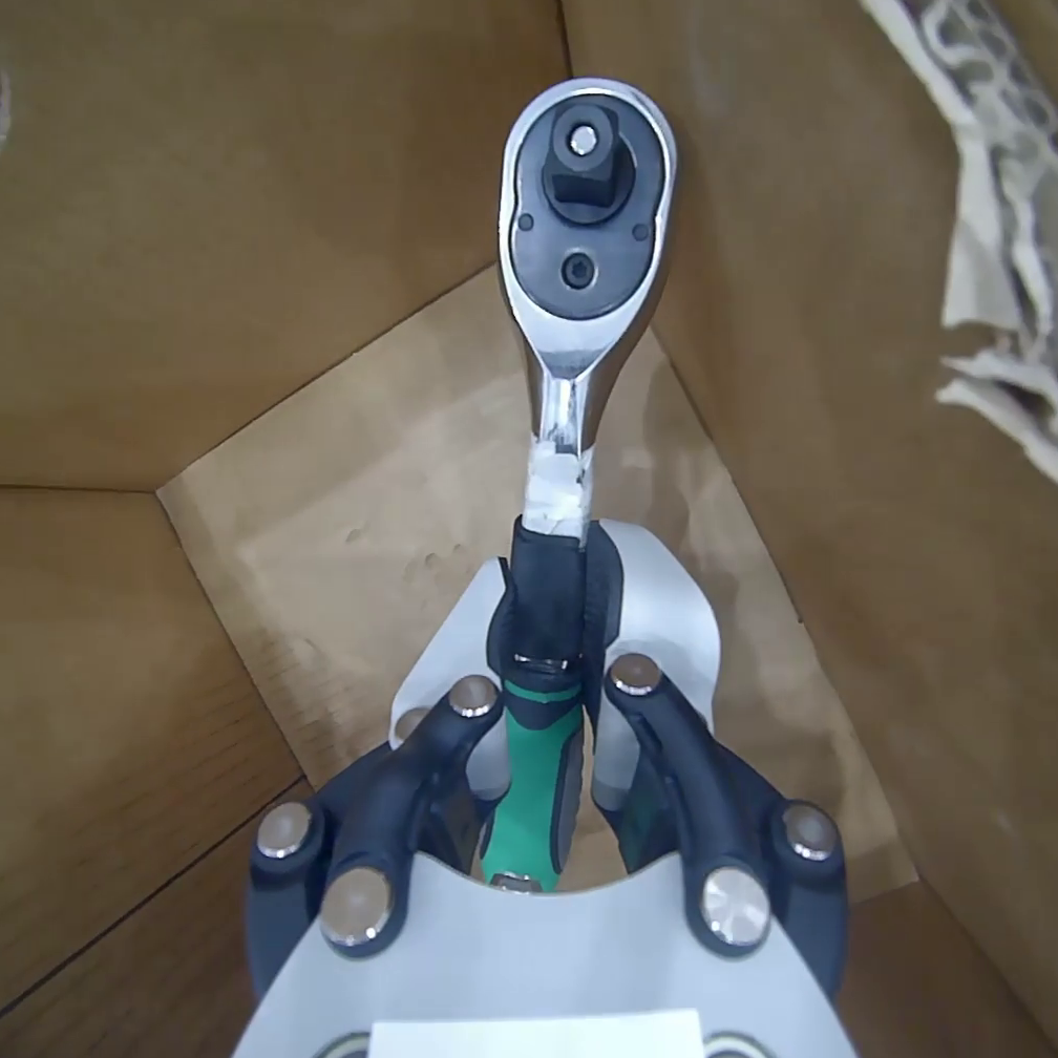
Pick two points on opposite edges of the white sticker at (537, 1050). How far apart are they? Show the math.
Real size: about 3.2 cm
Opposite edges: (369, 1050), (703, 1050)
Size in pixels = 703 - 369 = 334 px
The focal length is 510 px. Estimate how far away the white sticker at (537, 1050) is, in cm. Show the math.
Depth = focal length * real size / size in pixels = 510 * 3.2 / 334 = 4.9 cm
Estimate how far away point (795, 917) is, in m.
0.061
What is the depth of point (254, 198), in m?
0.126
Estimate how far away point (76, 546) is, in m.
0.192
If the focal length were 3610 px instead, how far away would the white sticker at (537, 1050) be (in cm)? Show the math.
Depth = focal length * real size / size in pixels = 3610 * 3.2 / 334 = 34.6 cm
